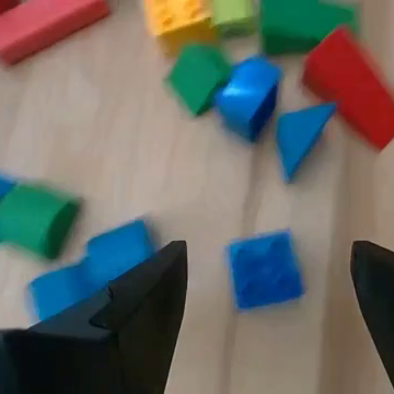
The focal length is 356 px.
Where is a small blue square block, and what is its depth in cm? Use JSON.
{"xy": [265, 268], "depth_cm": 17.1}
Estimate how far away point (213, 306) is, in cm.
18.4
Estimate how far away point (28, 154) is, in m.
0.21
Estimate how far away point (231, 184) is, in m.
0.20
